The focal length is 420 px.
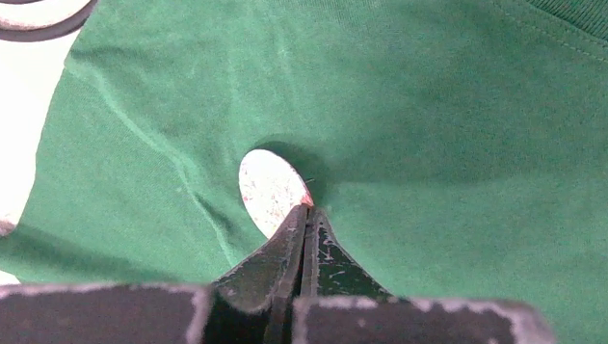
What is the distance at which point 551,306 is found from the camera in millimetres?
152

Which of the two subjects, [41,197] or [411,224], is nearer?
[411,224]

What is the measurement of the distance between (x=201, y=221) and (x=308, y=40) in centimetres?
9.9

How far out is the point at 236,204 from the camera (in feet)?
0.600

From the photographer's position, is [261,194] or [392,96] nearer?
[392,96]

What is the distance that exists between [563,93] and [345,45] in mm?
69

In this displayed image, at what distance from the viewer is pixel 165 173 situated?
19.0 cm

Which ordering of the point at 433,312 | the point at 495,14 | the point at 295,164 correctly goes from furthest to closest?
1. the point at 295,164
2. the point at 495,14
3. the point at 433,312

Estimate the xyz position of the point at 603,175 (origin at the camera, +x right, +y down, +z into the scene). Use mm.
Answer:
(96, 1, 127)

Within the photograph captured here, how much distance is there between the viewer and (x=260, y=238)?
0.618 feet

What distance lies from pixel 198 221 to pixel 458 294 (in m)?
0.118

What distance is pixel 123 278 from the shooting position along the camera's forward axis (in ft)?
0.760

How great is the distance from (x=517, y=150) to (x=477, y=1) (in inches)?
1.96

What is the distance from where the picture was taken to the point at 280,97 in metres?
0.155

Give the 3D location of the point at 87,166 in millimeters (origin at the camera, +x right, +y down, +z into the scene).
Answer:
(-103, -3, 203)

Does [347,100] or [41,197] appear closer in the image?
[347,100]

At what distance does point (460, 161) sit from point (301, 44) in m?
0.068

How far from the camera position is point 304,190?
16.0 centimetres

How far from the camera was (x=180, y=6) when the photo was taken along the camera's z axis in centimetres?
14.9

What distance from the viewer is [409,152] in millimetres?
147

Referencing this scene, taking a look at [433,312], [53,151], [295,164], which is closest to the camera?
[433,312]

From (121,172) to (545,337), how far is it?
197 mm

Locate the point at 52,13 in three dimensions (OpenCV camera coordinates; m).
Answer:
(-0.105, -0.066, 0.177)
